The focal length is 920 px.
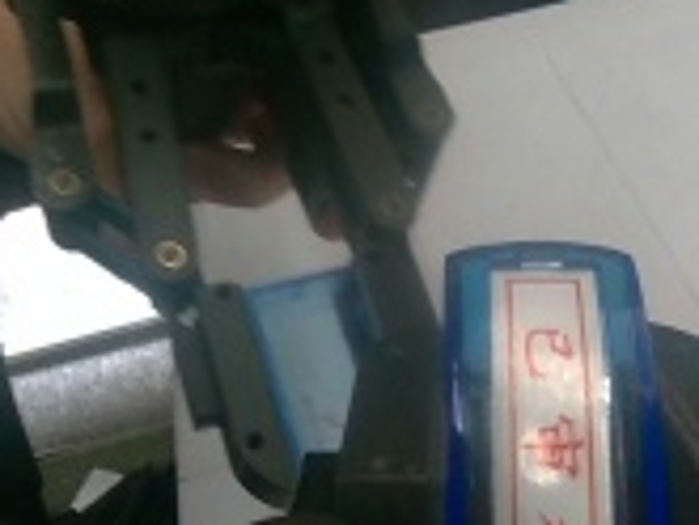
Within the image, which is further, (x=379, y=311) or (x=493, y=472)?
(x=379, y=311)

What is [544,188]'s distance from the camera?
39.5 cm

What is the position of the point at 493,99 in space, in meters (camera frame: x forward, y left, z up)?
(0.450, -0.071, 0.078)

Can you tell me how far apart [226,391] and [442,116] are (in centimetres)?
7.3

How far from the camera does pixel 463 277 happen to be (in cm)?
9.8

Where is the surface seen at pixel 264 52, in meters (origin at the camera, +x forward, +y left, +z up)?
(0.199, 0.017, 0.043)

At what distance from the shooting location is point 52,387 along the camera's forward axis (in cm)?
137.7

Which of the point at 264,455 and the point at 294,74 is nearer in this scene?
the point at 264,455

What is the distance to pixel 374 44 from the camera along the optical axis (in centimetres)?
19.1

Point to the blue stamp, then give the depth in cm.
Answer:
(544, 480), 8.4 cm

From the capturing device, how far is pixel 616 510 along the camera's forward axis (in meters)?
0.083

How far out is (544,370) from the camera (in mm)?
89

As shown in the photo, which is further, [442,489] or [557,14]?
[557,14]

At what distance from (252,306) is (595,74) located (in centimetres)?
32.7

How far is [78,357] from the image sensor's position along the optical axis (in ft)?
4.622

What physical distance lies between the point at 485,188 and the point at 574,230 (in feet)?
0.158

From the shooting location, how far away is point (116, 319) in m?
1.448

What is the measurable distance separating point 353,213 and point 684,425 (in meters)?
0.113
